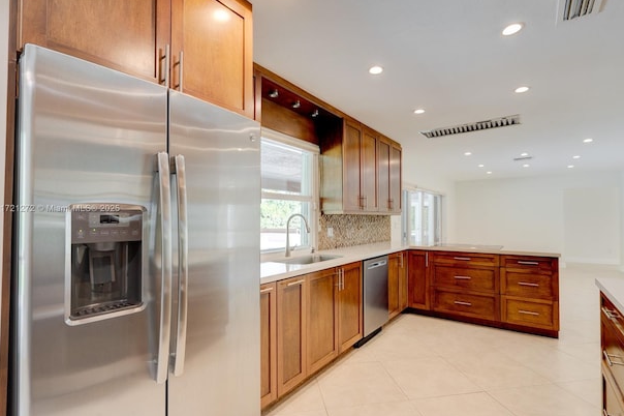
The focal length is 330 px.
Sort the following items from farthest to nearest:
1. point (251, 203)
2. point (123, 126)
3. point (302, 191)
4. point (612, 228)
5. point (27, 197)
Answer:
point (612, 228) → point (302, 191) → point (251, 203) → point (123, 126) → point (27, 197)

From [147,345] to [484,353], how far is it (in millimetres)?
2983

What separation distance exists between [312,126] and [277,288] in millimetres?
2001

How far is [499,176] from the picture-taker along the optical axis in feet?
27.5

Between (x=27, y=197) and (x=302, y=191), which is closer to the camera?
(x=27, y=197)

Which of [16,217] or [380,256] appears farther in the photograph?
[380,256]

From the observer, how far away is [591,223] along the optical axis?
795 cm

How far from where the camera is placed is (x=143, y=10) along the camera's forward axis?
1228mm

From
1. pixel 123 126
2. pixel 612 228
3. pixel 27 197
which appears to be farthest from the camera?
pixel 612 228

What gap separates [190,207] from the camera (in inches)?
50.3

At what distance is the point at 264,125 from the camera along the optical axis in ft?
9.43

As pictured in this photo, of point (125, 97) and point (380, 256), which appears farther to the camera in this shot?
point (380, 256)

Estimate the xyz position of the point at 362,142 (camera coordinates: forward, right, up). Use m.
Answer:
(3.76, 0.58, 0.76)

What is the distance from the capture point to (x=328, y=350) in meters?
2.61

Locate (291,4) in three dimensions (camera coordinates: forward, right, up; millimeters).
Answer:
(1720, -105, 1070)

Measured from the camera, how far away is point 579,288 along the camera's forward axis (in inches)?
221

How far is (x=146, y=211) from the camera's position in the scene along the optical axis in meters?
1.13

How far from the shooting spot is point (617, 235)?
769 cm

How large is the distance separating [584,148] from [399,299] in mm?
3879

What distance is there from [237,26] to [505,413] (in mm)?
2795

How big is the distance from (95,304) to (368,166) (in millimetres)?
3239

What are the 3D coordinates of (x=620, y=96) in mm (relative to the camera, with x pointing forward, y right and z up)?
(2879, 2780, 1001)

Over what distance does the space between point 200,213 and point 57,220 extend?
1.54 feet
